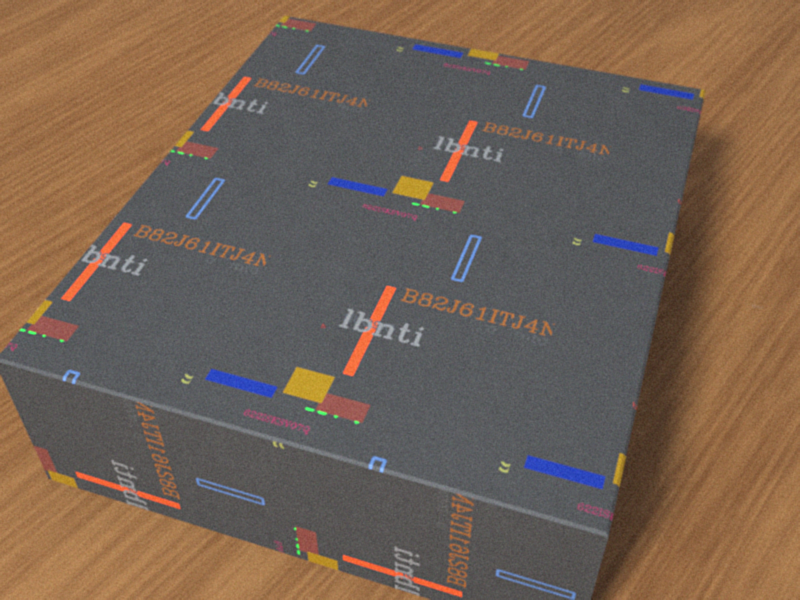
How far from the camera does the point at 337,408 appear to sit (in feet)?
0.833

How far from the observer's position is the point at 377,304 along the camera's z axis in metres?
0.281

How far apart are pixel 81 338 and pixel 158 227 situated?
0.049 metres

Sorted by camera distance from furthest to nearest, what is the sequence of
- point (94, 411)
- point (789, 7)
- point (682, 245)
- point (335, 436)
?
1. point (789, 7)
2. point (682, 245)
3. point (94, 411)
4. point (335, 436)

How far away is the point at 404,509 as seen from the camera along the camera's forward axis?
0.818 ft

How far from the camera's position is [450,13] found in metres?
0.514

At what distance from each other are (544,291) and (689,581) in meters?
0.095

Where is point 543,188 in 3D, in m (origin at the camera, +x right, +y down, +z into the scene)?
(0.047, -0.037, 0.317)

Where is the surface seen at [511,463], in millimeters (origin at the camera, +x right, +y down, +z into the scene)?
(28, 41, 242)

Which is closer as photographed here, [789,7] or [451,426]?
[451,426]

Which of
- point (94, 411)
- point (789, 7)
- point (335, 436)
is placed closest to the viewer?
point (335, 436)

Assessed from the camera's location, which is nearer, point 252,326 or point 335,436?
point 335,436

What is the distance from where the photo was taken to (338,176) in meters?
0.322

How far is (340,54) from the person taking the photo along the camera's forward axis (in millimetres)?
375

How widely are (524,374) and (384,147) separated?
4.30 inches

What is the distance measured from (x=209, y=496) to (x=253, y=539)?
0.069 feet

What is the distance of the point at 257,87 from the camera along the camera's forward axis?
0.360 meters

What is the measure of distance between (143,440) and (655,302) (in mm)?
151

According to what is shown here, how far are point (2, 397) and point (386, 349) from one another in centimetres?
14.9

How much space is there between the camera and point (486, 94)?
35.6cm

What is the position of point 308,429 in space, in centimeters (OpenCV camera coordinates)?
(-2.4, 3.3, 24.9)

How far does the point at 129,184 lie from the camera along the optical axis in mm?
414

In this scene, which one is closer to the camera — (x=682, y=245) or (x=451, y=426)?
(x=451, y=426)
